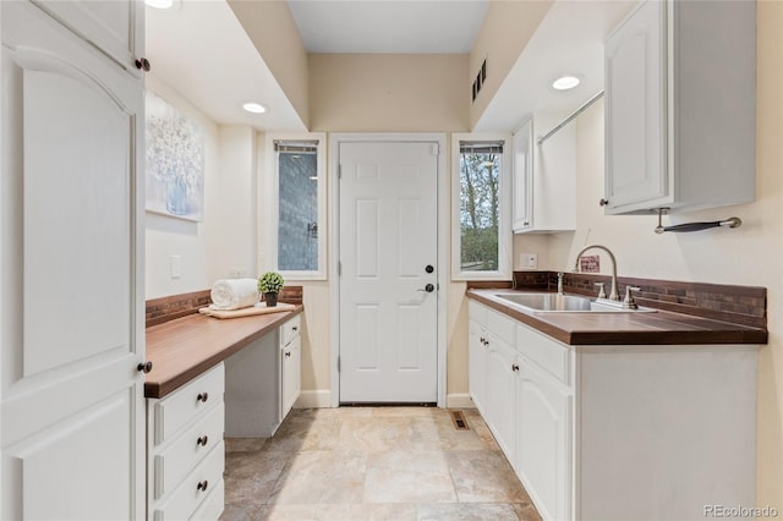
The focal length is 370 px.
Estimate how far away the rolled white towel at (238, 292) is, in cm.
221.7
